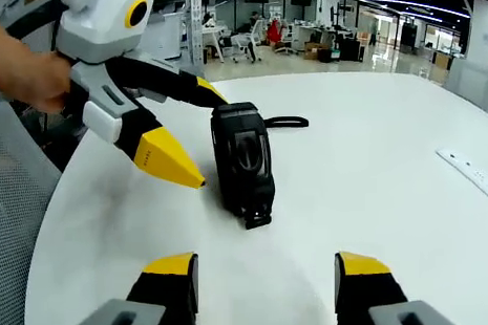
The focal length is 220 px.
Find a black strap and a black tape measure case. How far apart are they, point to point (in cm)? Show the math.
Black strap: pixel (284, 122), depth ≈ 34.2 cm
Black tape measure case: pixel (240, 143), depth ≈ 17.5 cm
Gap across the image ≈ 6.1 cm
Depth gap = 34.2 − 17.5 = 16.7 cm
Straight-line distance = √(gap across the image² + depth gap²) = √(6.1² + 16.7²) = 17.8 cm
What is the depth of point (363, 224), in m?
0.189
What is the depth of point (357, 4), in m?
5.151
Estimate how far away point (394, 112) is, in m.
0.416
